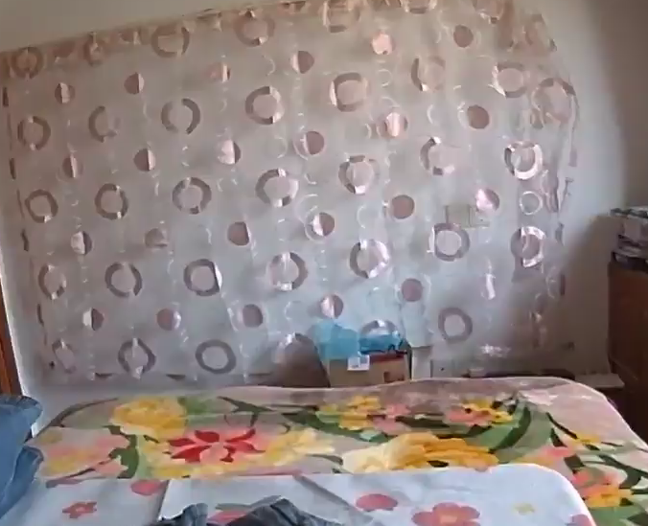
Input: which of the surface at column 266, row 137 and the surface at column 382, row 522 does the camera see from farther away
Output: the surface at column 266, row 137
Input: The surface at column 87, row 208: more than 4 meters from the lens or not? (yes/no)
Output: no
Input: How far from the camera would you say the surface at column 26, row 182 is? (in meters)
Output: 2.07 meters
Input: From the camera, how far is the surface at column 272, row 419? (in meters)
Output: 1.11 meters
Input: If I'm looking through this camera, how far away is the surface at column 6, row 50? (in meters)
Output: 2.04 meters
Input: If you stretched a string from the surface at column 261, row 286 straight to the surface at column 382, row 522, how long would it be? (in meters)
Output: 1.79 meters
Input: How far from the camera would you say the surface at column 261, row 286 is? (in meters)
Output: 2.02 meters
